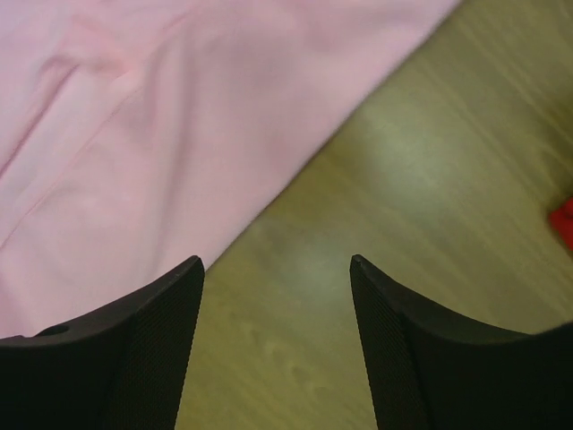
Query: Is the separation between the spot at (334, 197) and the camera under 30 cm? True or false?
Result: true
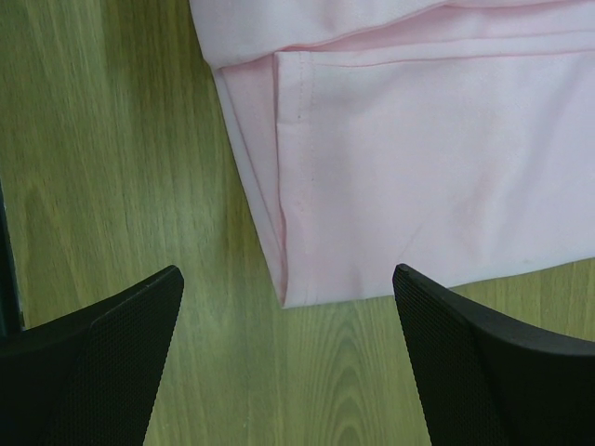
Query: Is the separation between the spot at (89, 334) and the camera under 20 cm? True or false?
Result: true
